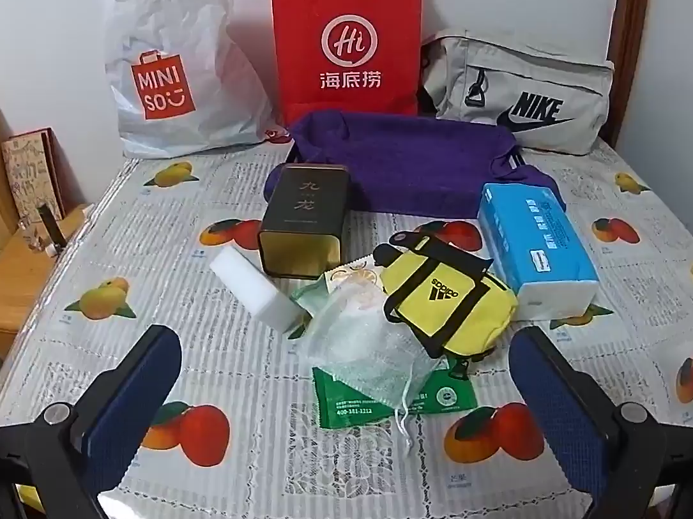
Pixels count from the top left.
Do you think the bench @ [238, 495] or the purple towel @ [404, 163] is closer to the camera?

the bench

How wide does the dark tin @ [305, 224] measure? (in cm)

about 7.8 centimeters

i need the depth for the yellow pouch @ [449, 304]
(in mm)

about 288 millimeters

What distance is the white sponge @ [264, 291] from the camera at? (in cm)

about 30.8 centimeters

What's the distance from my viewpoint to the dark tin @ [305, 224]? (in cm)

about 36.2 centimeters

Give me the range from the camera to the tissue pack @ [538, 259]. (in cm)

about 32.8 centimeters

